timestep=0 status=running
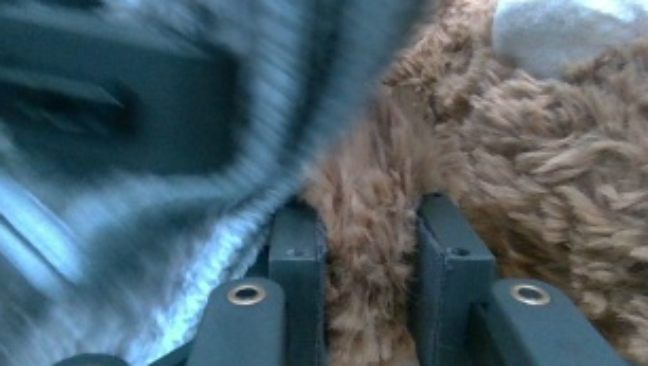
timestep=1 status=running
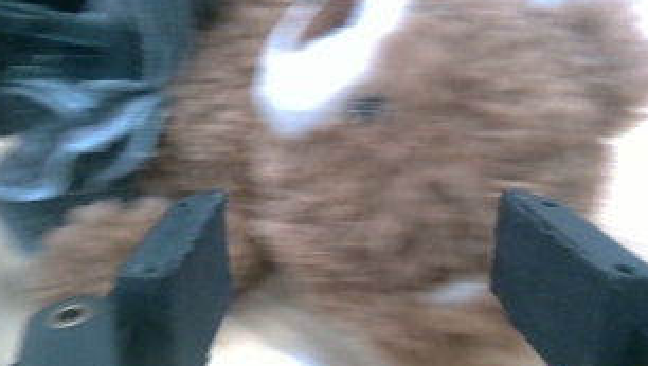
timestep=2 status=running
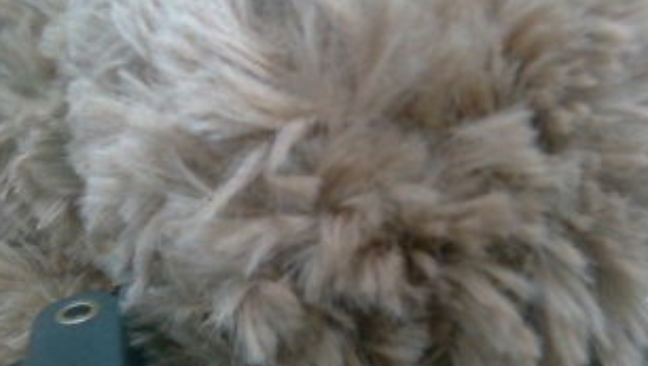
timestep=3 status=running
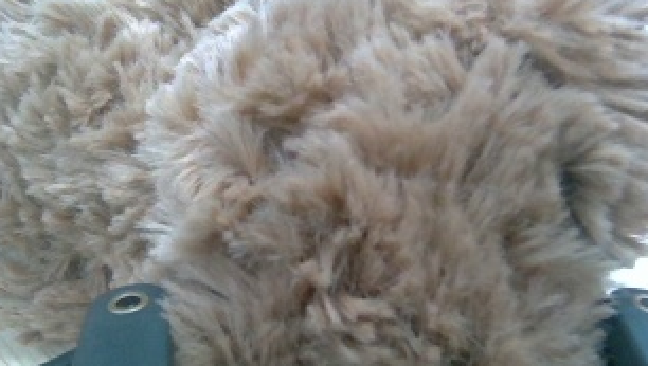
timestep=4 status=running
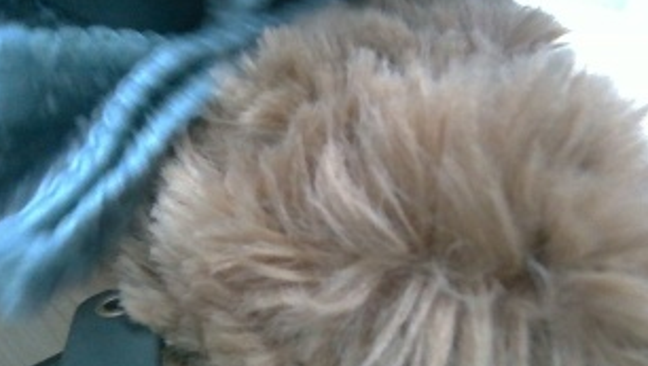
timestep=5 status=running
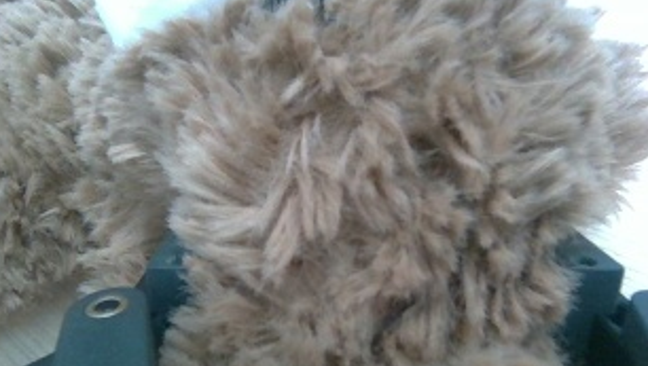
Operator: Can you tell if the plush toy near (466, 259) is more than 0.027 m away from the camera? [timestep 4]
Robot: yes
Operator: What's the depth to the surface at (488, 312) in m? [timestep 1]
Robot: Maybe 0.121 m.
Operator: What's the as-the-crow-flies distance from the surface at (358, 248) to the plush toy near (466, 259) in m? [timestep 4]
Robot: It comes to 0.015 m.
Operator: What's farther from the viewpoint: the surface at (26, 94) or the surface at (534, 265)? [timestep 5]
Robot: The surface at (26, 94) is further away.
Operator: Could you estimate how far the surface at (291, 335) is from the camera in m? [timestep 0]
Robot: The camera is 0.074 m from the surface at (291, 335).
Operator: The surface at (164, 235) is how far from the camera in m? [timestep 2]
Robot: The surface at (164, 235) sits about 0.074 m away.
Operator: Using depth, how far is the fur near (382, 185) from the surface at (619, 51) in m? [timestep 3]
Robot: Close to 0.041 m.
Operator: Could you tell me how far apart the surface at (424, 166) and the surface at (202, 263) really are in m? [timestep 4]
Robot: Looks like 0.036 m.
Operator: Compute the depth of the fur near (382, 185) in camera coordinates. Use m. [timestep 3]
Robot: It's 0.066 m away.
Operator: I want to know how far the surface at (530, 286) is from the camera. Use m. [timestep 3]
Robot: Around 0.066 m.
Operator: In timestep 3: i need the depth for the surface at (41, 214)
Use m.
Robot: About 0.115 m.
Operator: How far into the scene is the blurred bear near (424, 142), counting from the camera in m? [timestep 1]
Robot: Close to 0.139 m.
